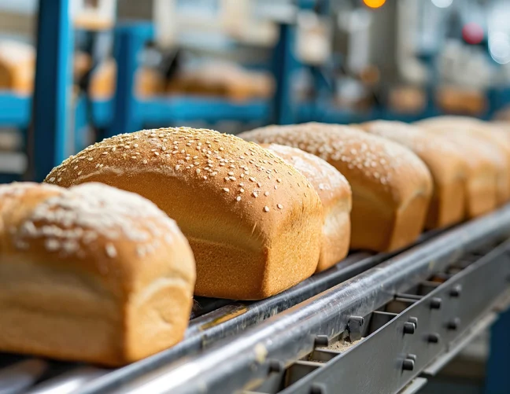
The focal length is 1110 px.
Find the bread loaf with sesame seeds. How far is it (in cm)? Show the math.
Pixel: (216, 203)
Opposite edges: (95, 144), (317, 259)
Size in pixels = sqrt((317 - 95)^2 + (259 - 144)^2) = 250 px
Physical size: about 20.0 cm
Distance from the camera = focal length * physical size / size in pixels = 1110 * 20.0 / 250 = 88.8 cm
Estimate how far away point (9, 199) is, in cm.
76.6
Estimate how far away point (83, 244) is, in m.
0.740
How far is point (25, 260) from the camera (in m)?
0.742
